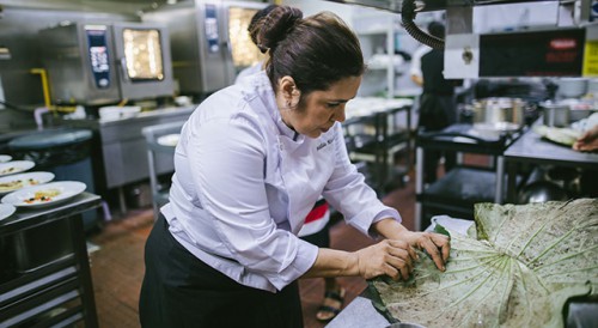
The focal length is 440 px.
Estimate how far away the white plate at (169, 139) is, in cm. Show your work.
Edge pixels: (156, 140), (179, 140)
Real size ~ 18.1 cm
Size in pixels = 179 - 156 = 23 px
Distance from the camera = focal length * real size / size in pixels = 440 * 18.1 / 23 = 346.3 cm
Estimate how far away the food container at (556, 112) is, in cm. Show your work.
Edge pixels: (542, 114), (570, 114)
Real size ~ 20.3 cm
Size in pixels = 570 - 542 = 28 px
Distance from the camera = focal length * real size / size in pixels = 440 * 20.3 / 28 = 319.0 cm
